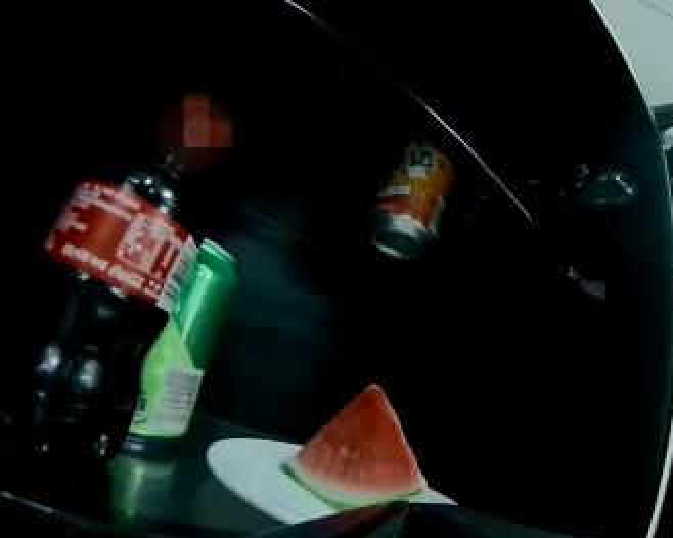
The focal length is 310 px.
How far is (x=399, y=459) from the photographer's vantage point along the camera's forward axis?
13.3 centimetres

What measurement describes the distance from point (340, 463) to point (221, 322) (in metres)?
0.109

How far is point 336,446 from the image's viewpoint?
141 mm

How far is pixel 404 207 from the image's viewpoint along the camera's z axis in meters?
0.258

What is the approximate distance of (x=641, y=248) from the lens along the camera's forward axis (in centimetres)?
16.2

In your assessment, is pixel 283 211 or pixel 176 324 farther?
pixel 283 211

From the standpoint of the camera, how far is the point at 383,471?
131mm

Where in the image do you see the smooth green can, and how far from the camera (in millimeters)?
(181, 350), 160 millimeters

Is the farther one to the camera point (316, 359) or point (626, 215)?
point (316, 359)

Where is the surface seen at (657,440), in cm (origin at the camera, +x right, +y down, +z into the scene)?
(18.0, 8.8, 9.6)

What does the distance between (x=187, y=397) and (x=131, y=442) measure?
3.8cm

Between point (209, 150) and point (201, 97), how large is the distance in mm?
27

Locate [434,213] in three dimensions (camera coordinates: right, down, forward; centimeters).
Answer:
(8.3, -5.0, 26.5)

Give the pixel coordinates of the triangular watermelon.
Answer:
(361, 453)

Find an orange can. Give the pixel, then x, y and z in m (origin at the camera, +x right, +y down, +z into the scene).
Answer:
(416, 201), at (0.065, -0.058, 0.260)

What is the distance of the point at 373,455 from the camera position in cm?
13.6

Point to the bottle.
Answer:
(105, 307)

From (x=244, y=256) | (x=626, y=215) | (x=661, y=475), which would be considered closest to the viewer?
(x=661, y=475)

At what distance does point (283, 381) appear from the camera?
32.6cm

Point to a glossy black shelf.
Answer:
(62, 489)

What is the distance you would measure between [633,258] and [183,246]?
0.274 meters

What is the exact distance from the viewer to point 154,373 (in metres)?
0.148
